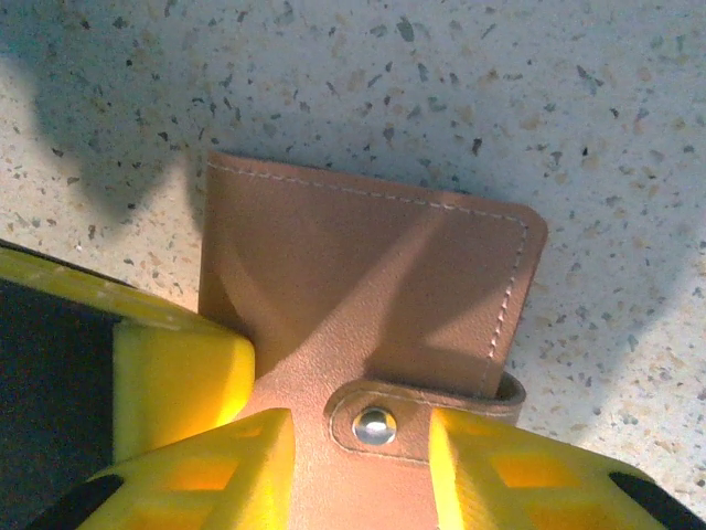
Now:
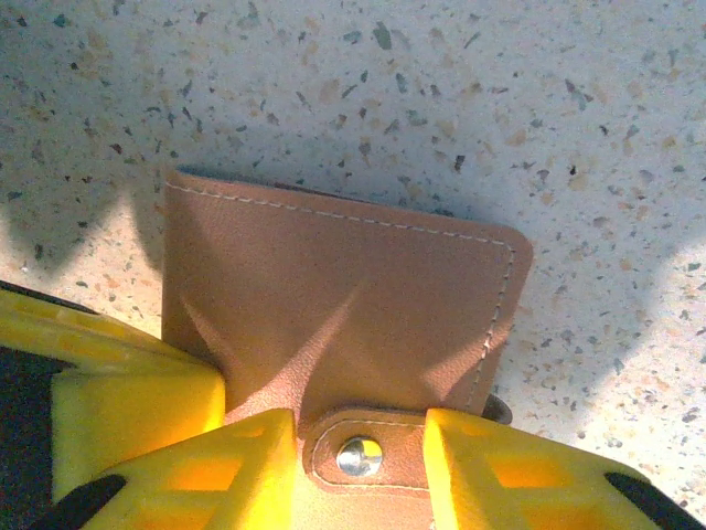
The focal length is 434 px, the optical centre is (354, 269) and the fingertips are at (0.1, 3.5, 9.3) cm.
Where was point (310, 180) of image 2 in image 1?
[338, 163]
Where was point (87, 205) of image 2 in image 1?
[136, 189]
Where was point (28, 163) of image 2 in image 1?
[85, 151]
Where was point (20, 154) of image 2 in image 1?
[78, 142]
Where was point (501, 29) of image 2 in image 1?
[515, 20]
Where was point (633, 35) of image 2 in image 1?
[641, 23]
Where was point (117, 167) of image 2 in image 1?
[163, 153]
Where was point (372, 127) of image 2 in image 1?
[395, 113]
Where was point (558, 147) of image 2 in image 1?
[571, 130]
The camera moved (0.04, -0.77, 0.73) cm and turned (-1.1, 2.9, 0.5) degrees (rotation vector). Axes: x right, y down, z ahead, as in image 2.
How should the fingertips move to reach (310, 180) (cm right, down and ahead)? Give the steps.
In image 1: (338, 163)
Lens distortion: small
With the camera's turn undone = (338, 163) rotated by (1.1, -2.9, -0.5) degrees = (315, 154)
Shift in y = 154 - 180 = -26 px
Pixels from centre = 154 - 269 = -115 px
Depth = (focal length × move down - pixels from centre × move ahead) / shift = (434 × (-0.77) - (-115) × 0.73) / (-26) = (-334.18 - (-83.95)) / (-26) = -250.23 / (-26) = 9.6 cm
Right of the camera = (x - centre x) × depth / focal length = (310 - 354) × 9.6 / 434 = -1.0 cm
Down from the camera = (y - centre y) × depth / focal length = (180 - 269) × 9.6 / 434 = -2.0 cm
Offset = (right, down, depth) - fingertips = (-1.0, -2.0, 9.6) - (0.1, 3.5, 9.3) = (-1.1, -5.5, 0.3) cm
Would the fingertips close on that exact spot? no
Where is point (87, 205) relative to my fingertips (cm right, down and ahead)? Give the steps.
In image 1: (136, 189)
Lens distortion: small
With the camera's turn undone = (136, 189) rotated by (1.1, -2.9, -0.5) degrees = (106, 180)
Shift in y = 180 - 205 = -25 px
Pixels from centre = 180 - 269 = -89 px
Depth = (focal length × move down - pixels from centre × move ahead) / shift = (434 × (-0.77) - (-89) × 0.73) / (-25) = (-334.18 - (-64.97)) / (-25) = -269.21 / (-25) = 10.8 cm
Right of the camera = (x - centre x) × depth / focal length = (87 - 354) × 10.8 / 434 = -6.6 cm
Down from the camera = (y - centre y) × depth / focal length = (205 - 269) × 10.8 / 434 = -1.6 cm
Offset = (right, down, depth) - fingertips = (-6.6, -1.6, 10.8) - (0.1, 3.5, 9.3) = (-6.7, -5.1, 1.5) cm
Would the fingertips close on that exact spot? no
